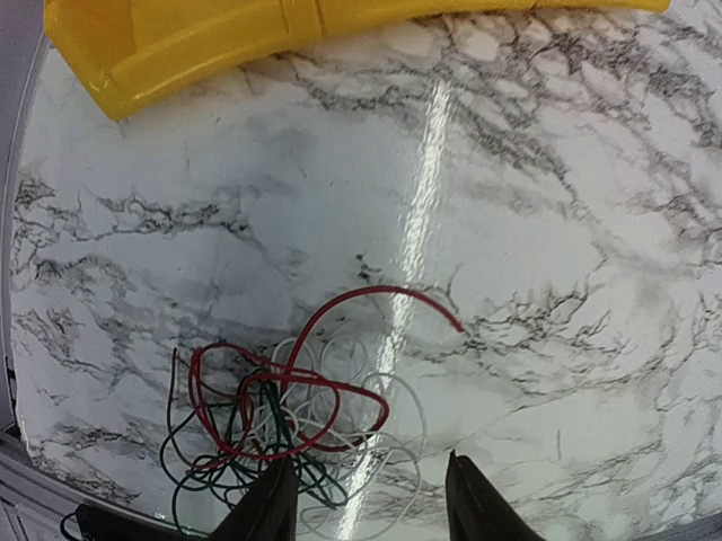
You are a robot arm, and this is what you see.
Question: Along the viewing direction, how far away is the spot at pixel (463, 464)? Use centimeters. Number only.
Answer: 8.3

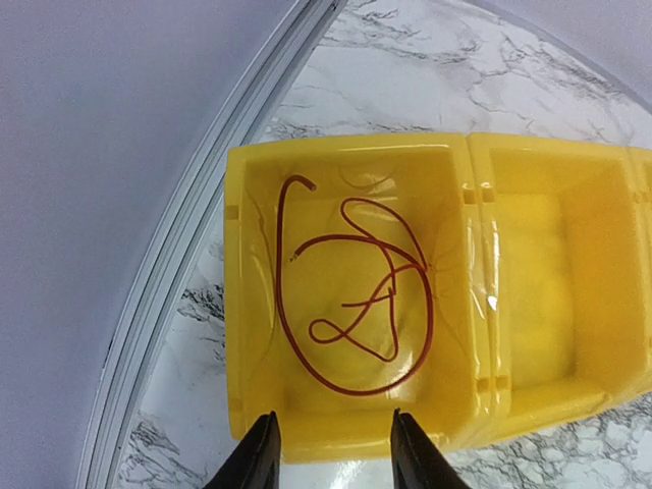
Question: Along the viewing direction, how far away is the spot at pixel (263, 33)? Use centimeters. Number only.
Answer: 28.9

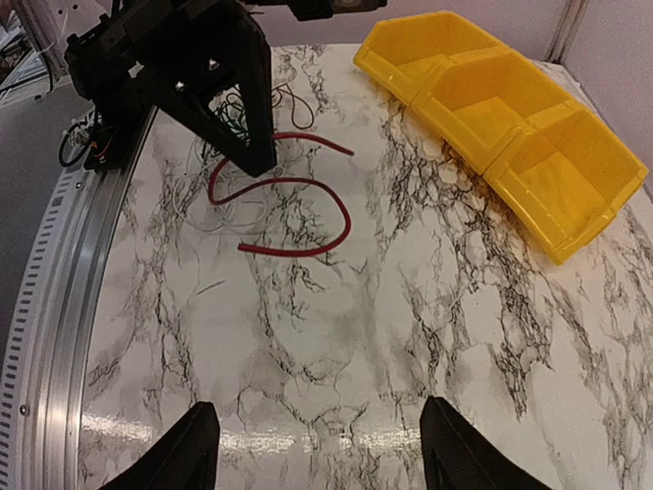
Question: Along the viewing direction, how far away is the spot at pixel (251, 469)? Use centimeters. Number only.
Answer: 22.7

